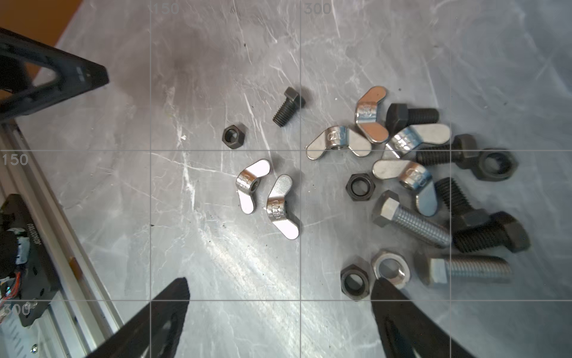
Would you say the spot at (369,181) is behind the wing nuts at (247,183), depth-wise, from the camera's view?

No.

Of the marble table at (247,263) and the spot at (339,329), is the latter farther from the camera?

No.

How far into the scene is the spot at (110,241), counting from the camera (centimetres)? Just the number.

25.6

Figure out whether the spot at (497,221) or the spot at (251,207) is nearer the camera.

spot at (497,221)

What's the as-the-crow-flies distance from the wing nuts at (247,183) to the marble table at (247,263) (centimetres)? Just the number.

7.3

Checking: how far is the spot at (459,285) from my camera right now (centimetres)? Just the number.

14.3

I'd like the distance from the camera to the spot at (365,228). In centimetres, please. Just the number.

16.9

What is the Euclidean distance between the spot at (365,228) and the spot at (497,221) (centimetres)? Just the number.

8.0

